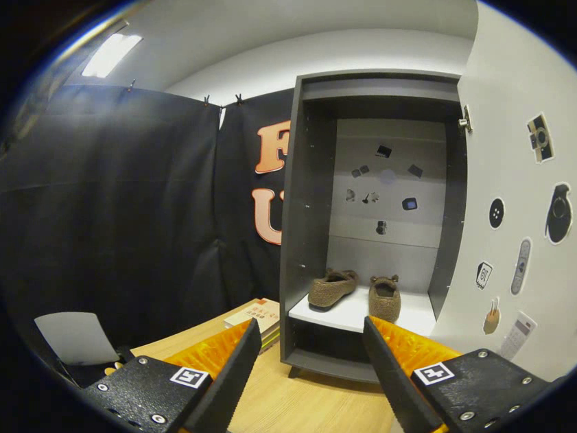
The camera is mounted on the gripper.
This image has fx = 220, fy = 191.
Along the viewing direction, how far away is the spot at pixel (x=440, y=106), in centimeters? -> Estimated at 35.4 centimeters.
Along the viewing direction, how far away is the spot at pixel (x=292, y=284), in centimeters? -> Estimated at 48.3 centimeters.
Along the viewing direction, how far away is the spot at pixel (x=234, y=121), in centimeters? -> Estimated at 121.6 centimeters.
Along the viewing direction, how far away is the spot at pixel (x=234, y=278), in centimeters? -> Estimated at 116.1 centimeters.
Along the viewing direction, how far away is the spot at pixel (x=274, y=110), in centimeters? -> Estimated at 108.3 centimeters.
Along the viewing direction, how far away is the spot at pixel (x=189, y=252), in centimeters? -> Estimated at 108.4 centimeters.
